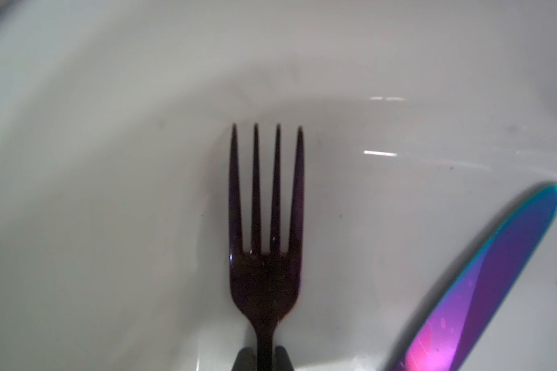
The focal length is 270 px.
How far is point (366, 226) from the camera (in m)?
0.087
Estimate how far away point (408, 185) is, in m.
0.083
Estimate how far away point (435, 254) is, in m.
0.087
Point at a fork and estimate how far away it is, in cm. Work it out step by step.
Pixel: (263, 274)
Edges: (231, 294), (297, 294)
Size in pixels = 297 − 231 = 66 px
Real size ≈ 2.2 cm
Depth = focal length × real size / size in pixels = 270 × 2.2 / 66 = 9.0 cm
